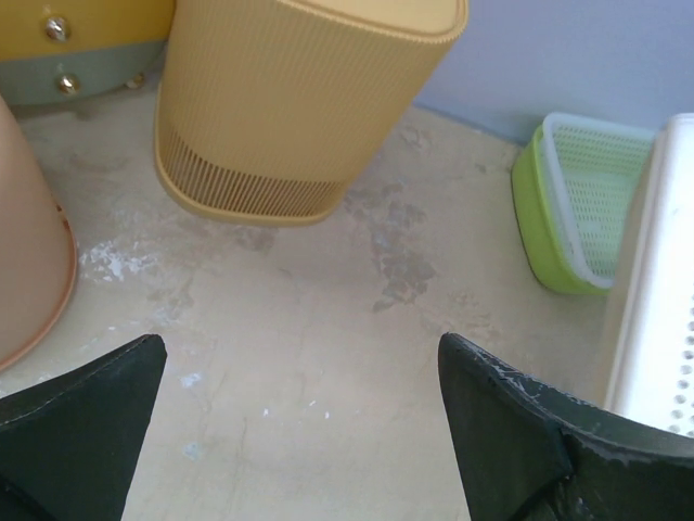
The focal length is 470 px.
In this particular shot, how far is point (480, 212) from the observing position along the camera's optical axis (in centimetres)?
72.3

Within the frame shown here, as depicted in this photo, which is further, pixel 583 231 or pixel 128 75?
pixel 583 231

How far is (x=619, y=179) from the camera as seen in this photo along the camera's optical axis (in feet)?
2.806

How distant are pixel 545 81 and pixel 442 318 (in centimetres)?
38.6

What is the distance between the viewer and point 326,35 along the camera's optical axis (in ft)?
1.048

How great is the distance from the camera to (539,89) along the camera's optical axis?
0.718 metres

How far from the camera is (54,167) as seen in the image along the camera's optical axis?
0.490 meters

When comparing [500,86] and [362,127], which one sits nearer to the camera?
[362,127]

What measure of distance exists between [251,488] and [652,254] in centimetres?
42.2

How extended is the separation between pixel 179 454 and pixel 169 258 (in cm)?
20.5

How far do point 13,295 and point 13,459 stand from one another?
332mm

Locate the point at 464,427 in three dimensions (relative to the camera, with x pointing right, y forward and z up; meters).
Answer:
(0.030, 0.122, -0.043)

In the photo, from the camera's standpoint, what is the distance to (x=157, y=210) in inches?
20.56

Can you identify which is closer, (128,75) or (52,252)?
(52,252)

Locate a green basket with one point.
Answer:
(576, 206)

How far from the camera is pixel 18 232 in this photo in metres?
0.300

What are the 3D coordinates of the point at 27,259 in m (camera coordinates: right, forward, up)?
(-0.235, 0.331, 0.000)

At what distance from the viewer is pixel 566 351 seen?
70.5cm
